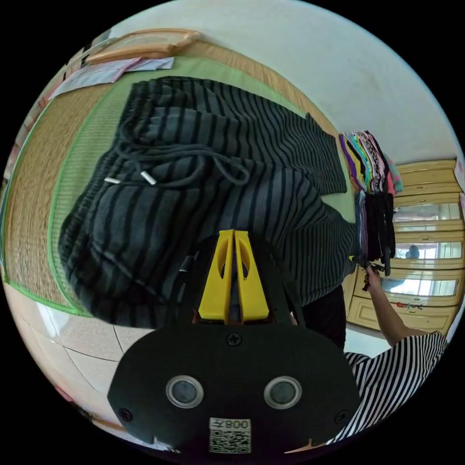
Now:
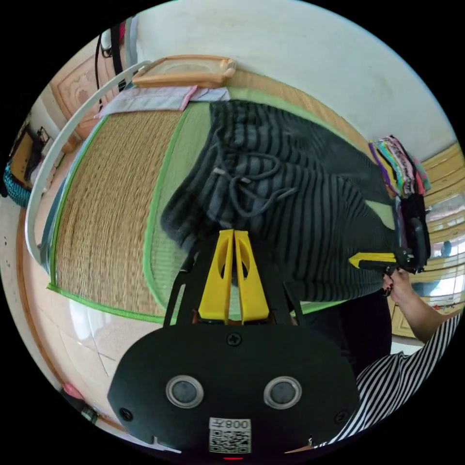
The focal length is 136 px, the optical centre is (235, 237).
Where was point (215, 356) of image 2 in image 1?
on the gripper
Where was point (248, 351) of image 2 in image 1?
on the gripper
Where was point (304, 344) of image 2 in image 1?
on the gripper
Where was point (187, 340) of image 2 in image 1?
on the gripper
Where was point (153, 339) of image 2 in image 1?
on the gripper
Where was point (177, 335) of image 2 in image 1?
on the gripper
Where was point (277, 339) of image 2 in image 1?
on the gripper
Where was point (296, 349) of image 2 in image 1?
on the gripper
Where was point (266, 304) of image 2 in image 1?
on the gripper
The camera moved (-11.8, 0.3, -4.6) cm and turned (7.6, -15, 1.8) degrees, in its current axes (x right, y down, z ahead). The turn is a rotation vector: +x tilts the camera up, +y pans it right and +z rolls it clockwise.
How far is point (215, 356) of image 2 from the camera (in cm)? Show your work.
Match in image 1: it moves with the camera, so can't triangulate
Estimated depth ≈ 4.1 cm
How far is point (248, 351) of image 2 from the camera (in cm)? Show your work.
Match in image 1: it moves with the camera, so can't triangulate
Estimated depth ≈ 4.3 cm
